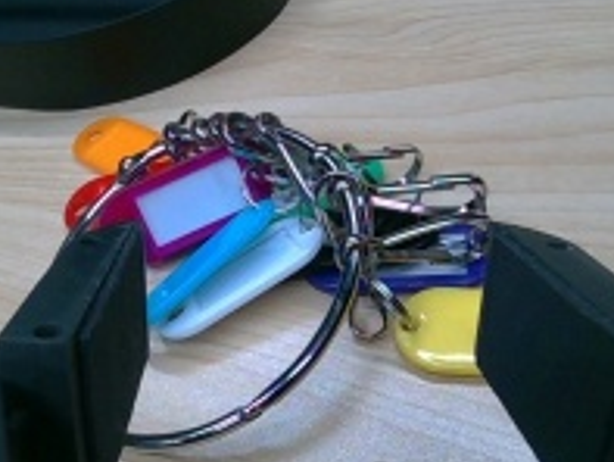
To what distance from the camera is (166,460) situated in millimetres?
145

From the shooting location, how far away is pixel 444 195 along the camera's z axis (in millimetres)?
184

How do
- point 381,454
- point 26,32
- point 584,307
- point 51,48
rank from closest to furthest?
point 584,307 → point 381,454 → point 51,48 → point 26,32

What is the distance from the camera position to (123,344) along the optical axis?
0.085 m

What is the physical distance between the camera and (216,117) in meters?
0.180

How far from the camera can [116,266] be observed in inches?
3.43

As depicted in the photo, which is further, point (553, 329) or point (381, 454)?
point (381, 454)

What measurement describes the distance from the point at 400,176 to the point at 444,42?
0.066 metres

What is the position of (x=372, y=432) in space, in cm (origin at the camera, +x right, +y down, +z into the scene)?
(1.3, 4.2, 14.2)

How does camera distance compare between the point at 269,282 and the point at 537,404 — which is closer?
the point at 537,404

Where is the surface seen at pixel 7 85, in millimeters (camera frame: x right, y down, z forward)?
(-112, -54, 247)

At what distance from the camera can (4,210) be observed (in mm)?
214

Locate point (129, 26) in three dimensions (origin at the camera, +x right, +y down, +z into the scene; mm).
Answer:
(-60, -69, 226)

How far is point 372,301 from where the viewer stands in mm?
162

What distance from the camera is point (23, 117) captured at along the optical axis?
9.84 inches

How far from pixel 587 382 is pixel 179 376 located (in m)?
0.104

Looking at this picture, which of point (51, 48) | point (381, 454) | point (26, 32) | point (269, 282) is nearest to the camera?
point (381, 454)

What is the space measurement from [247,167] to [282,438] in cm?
7.0

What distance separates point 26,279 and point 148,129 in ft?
0.211

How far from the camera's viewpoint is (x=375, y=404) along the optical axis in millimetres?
147

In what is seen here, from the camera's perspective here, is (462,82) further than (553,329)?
Yes

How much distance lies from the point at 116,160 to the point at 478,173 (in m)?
0.112

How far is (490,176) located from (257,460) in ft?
0.323
